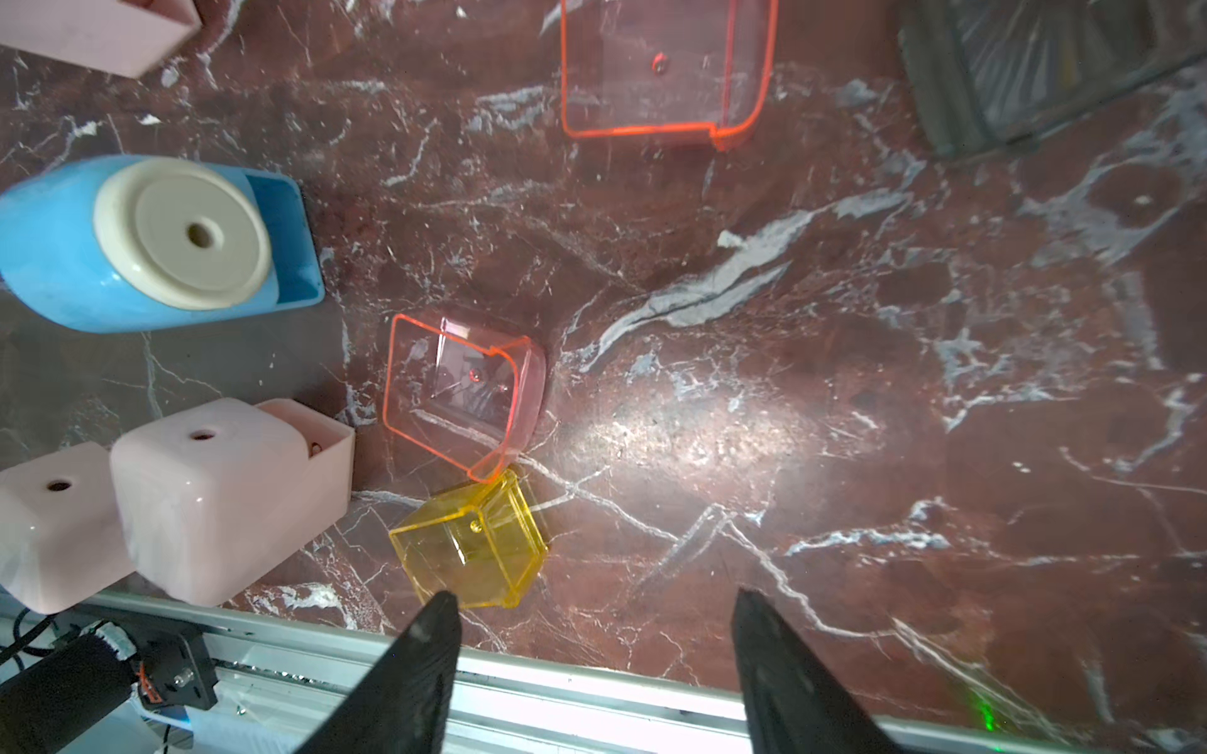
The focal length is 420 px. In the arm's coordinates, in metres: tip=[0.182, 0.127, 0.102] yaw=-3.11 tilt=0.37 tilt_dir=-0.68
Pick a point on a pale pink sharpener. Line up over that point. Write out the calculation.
Pale pink sharpener: pixel (107, 35)
Going straight down, the gripper lands at: (658, 445)
Error right in the picture ≈ -0.238 m
Error up in the picture ≈ 0.161 m
Picture right, in the arm's axes = (cos(yaw), sin(yaw)) = (cos(-3.11), sin(-3.11)) = (-1.000, -0.032)
Picture up, in the arm's axes = (-sin(yaw), cos(yaw)) = (0.032, -1.000)
Move = error right × picture right + error up × picture up = -0.238 × (-1.000, -0.032) + 0.161 × (0.032, -1.000) = (0.243, -0.153) m
Goal = tip + move = (0.182, 0.127) + (0.243, -0.153) = (0.425, -0.026) m
Distance to move = √(0.243² + (-0.153)²) = 0.287 m
Lined up before moving (within 0.02 m)? 0.287 ≥ 0.02, so no
